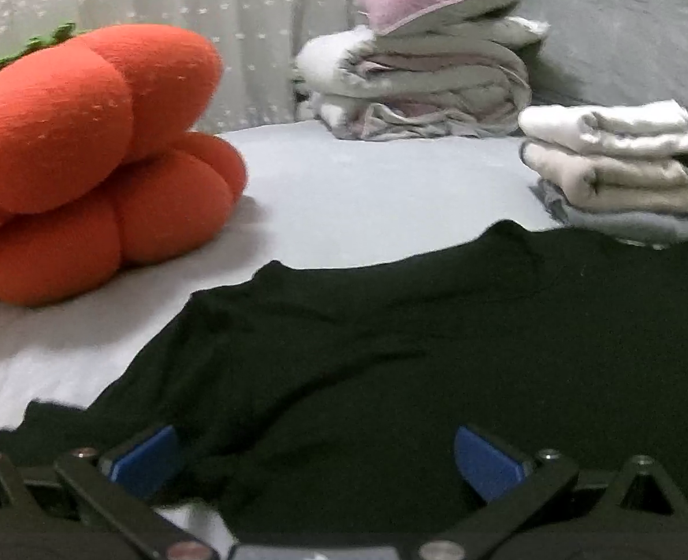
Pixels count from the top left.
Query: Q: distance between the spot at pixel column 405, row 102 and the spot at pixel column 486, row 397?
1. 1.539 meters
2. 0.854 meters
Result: 2.
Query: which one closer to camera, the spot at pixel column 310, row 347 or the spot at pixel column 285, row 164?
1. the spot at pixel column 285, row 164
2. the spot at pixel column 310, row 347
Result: 2.
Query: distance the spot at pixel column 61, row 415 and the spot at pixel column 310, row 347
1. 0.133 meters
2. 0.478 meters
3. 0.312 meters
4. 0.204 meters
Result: 1.
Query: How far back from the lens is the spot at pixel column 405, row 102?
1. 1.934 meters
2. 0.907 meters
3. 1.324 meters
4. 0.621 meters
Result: 2.
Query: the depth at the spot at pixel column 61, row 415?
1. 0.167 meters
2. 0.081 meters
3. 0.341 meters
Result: 1.
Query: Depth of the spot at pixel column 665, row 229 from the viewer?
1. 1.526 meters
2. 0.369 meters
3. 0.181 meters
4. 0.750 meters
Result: 2.
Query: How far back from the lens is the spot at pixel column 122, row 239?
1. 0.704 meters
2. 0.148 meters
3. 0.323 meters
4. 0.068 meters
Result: 3.
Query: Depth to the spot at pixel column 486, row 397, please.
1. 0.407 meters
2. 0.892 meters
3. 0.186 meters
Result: 3.
